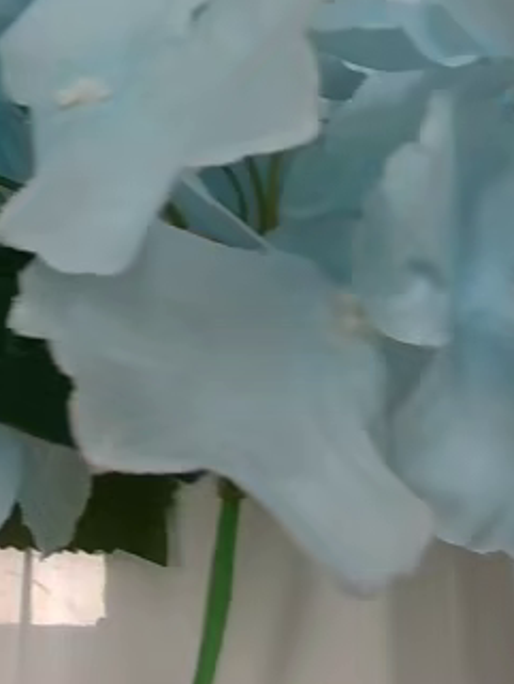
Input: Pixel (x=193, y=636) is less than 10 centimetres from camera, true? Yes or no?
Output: No.
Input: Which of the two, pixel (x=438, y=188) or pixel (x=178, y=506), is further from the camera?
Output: Pixel (x=178, y=506).
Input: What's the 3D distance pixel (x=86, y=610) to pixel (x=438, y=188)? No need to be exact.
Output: 15 centimetres.
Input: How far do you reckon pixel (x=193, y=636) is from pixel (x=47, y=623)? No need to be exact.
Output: 4 centimetres.
